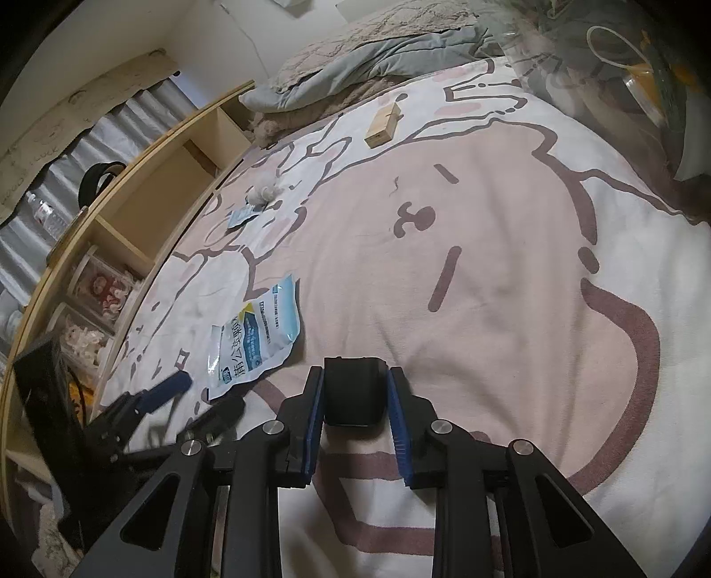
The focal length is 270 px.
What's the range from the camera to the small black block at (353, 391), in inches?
4 in

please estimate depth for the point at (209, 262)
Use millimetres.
385 mm

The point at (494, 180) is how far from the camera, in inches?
6 in

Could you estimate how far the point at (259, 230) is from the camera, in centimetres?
35 cm

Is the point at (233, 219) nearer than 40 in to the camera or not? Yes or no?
Yes

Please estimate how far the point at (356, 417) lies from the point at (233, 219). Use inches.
18 in

